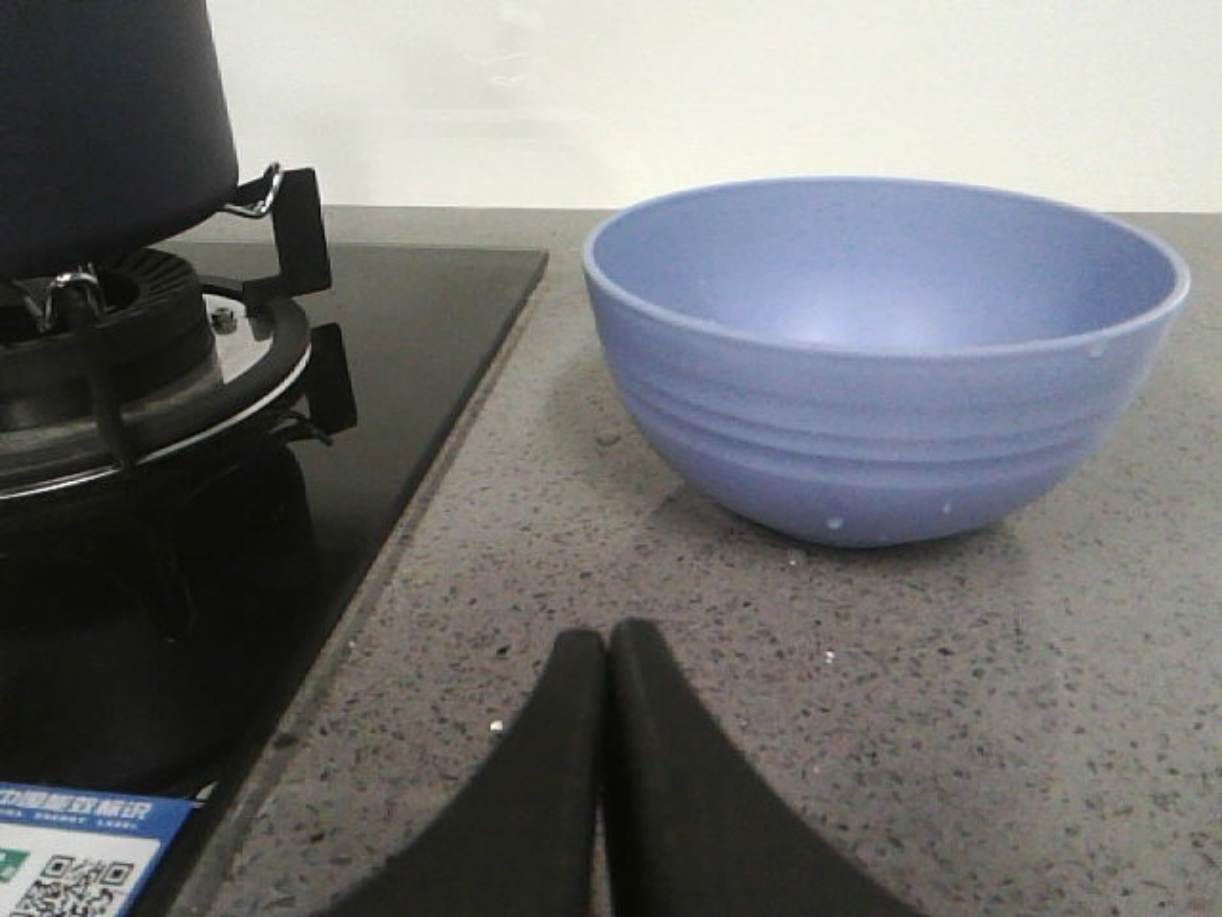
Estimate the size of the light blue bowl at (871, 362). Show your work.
Actual span ≈ 12.1 cm
Edges: (608, 362), (1152, 362)
Apparent span = 1152 - 608 = 544 px
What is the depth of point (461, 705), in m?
0.203
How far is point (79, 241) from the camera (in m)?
0.267
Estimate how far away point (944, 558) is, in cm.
24.7
